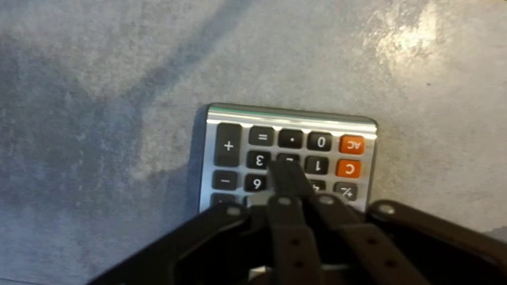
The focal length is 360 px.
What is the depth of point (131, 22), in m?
0.212
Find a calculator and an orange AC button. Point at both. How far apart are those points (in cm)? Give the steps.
Calculator: at (256, 135), depth ≈ 21.2 cm
Orange AC button: at (353, 142), depth ≈ 21.3 cm
Difference across the image ≈ 5.7 cm
Depth difference = 21.3 − 21.2 = 0.1 cm
Distance = √(difference across the image² + depth difference²) = √(5.7² + 0.1²) = 5.7 cm
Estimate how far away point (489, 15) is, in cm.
21.3
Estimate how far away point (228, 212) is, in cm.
11.8
